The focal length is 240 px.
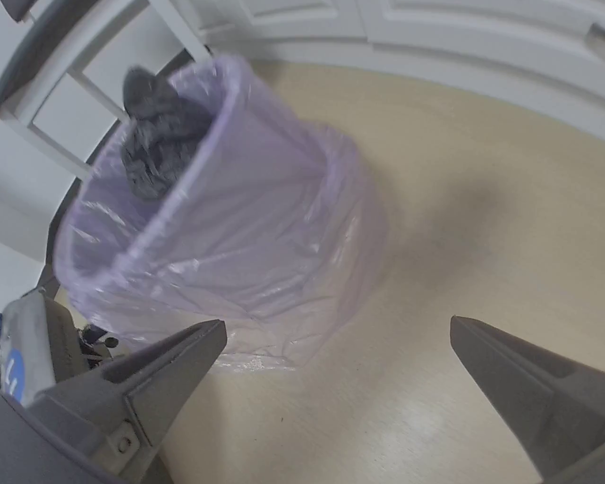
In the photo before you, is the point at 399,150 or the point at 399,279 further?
the point at 399,150

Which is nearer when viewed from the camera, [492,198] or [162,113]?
[162,113]

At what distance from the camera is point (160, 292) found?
0.14 metres

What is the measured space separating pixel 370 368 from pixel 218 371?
0.23 meters

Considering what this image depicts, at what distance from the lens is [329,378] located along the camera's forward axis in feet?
0.92

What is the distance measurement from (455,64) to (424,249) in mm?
309

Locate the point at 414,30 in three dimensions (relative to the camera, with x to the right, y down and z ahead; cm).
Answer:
(17.2, -33.1, 27.1)

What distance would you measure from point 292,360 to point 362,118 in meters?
0.40

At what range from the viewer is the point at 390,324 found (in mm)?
270

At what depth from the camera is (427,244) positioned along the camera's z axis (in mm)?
276

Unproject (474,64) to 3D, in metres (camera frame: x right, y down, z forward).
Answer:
(0.264, -0.267, 0.257)

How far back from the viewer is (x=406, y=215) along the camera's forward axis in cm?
30.0

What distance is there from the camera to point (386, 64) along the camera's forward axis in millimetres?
380

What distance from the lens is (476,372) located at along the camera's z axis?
0.07 metres

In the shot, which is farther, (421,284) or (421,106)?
(421,106)

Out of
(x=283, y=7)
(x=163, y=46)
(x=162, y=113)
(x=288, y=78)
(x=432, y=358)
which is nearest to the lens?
(x=162, y=113)

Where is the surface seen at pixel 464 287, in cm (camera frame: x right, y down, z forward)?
(18.0, 5.7, 24.3)

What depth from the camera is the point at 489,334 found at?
67 mm

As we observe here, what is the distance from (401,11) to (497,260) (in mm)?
388

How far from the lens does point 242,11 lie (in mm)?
459

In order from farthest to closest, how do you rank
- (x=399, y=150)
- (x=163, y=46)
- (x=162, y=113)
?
(x=163, y=46), (x=399, y=150), (x=162, y=113)

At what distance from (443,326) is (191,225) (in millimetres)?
264

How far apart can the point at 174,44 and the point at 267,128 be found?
120.1cm
